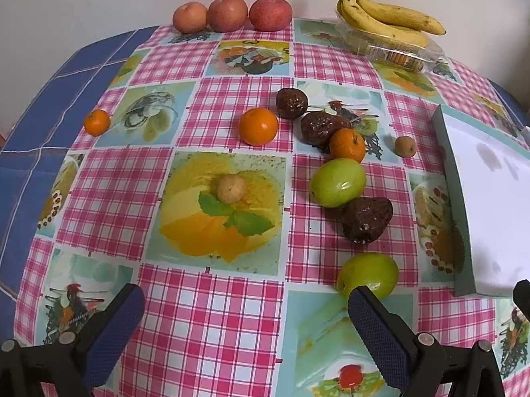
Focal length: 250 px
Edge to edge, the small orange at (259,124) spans 37 mm.
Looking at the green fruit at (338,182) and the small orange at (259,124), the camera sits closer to the green fruit.
